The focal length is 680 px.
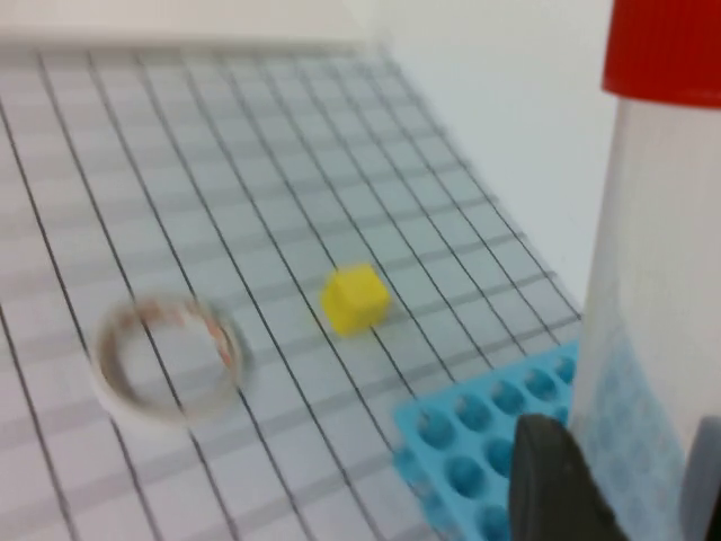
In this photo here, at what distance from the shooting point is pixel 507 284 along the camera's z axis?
2.151 feet

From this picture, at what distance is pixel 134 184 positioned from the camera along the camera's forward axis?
1.859 feet

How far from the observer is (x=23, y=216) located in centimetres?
50.1

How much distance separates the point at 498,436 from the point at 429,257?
219mm

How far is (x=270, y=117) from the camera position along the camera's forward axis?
2.249 ft

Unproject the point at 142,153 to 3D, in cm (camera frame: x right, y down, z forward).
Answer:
(-18.1, -10.8, 59.1)

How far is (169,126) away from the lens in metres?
0.63

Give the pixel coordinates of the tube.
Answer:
(659, 282)

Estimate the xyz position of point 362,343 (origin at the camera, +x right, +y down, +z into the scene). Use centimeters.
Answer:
(0.9, 5.2, 54.4)

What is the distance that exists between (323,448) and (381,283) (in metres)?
0.14

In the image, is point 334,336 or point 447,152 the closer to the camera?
point 334,336

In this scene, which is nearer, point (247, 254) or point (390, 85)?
point (247, 254)

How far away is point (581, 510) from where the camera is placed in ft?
0.27

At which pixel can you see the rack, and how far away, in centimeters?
(486, 445), 46.0 centimeters

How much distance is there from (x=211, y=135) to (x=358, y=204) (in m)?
0.15

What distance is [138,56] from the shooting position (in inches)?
26.35

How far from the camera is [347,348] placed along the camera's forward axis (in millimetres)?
535

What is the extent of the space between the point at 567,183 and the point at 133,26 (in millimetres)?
460
